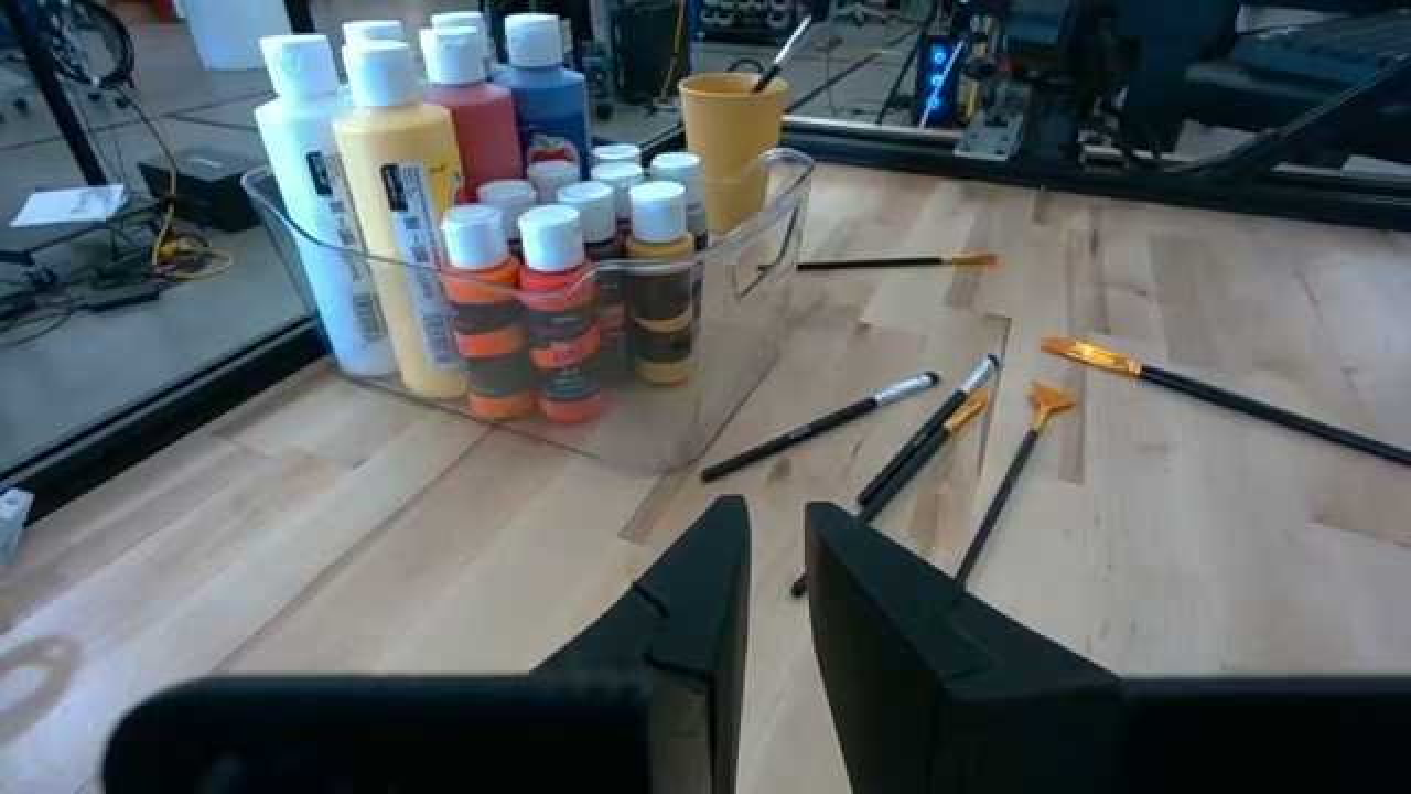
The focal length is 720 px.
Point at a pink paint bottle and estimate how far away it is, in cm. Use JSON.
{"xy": [477, 102], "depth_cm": 33.7}
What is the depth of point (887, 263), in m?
0.526
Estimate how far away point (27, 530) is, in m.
0.303
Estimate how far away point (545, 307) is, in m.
0.316
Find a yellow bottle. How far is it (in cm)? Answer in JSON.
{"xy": [658, 243], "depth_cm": 35.1}
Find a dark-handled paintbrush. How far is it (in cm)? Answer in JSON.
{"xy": [1081, 351], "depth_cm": 41.6}
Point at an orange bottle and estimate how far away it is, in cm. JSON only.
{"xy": [501, 376], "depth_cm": 34.0}
